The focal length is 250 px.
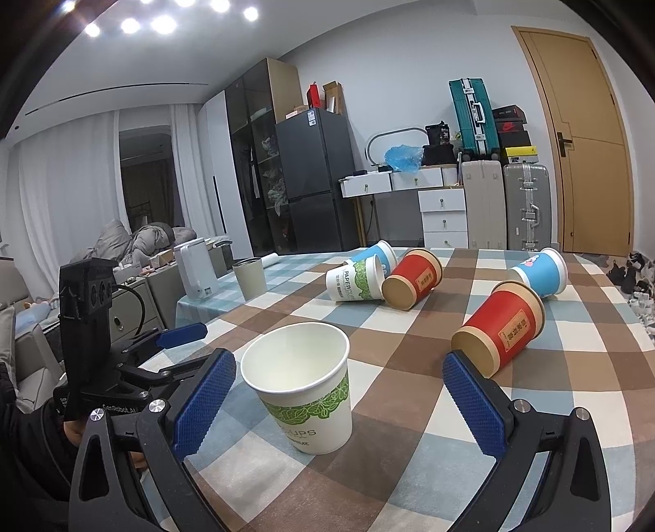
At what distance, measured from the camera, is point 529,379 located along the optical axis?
162 millimetres

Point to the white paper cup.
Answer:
(304,384)

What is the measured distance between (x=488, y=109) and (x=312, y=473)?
2.07 meters

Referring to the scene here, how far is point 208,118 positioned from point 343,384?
3891mm

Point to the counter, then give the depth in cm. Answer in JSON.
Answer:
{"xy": [409, 470], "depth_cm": 12.5}

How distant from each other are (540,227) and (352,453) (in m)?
1.85

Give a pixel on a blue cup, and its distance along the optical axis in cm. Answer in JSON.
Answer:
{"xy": [540, 273], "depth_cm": 24.9}

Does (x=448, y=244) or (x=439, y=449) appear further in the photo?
(x=448, y=244)

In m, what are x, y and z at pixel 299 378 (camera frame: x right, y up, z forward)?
(-0.028, -0.069, 0.171)

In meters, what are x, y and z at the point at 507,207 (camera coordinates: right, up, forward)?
(1.170, 0.516, 1.391)

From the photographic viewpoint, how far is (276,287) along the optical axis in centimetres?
54.7

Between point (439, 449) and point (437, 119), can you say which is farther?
point (437, 119)

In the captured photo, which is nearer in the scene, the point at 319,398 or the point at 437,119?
the point at 319,398

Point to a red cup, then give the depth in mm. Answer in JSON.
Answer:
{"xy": [501, 327], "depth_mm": 173}

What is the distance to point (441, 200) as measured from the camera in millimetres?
1646

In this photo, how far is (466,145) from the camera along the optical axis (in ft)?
4.79

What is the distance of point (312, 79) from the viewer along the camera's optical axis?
2228 millimetres

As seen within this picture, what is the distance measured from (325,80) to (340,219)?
1739 millimetres

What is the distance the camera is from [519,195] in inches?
51.15

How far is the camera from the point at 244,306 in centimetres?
47.7

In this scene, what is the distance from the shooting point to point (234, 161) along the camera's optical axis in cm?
266.4
